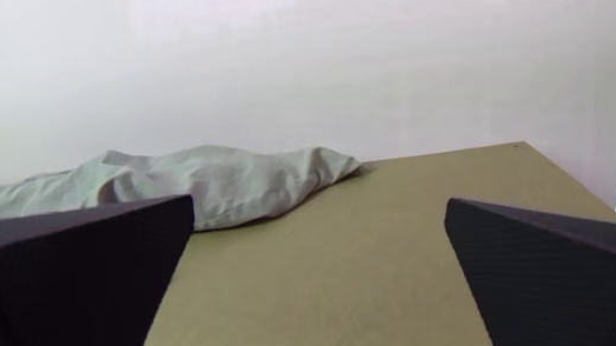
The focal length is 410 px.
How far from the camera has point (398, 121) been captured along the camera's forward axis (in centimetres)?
57.0

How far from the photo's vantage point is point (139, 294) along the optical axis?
8.2 cm

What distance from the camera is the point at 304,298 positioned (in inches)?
12.26

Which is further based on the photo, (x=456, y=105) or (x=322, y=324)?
(x=456, y=105)

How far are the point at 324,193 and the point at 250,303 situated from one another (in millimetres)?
205

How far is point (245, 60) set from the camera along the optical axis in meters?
0.556

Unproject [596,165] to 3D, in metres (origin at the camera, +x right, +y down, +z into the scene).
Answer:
(0.509, 0.008, 0.588)

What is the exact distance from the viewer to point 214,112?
1.914 feet

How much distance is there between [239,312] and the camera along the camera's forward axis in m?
0.303

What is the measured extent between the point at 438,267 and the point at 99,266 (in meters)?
0.297

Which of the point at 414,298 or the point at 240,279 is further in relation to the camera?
the point at 240,279

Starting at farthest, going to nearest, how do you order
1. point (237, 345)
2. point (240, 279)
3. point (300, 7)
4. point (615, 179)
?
1. point (615, 179)
2. point (300, 7)
3. point (240, 279)
4. point (237, 345)

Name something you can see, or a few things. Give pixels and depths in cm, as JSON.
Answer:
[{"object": "shirt", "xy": [230, 184], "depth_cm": 46.0}]

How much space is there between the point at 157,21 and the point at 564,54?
2.087ft

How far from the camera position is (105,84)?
0.581 metres

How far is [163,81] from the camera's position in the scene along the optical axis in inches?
22.59

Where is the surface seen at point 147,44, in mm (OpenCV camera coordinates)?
(-244, -187, 556)

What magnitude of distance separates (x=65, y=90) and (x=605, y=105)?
92.5 centimetres
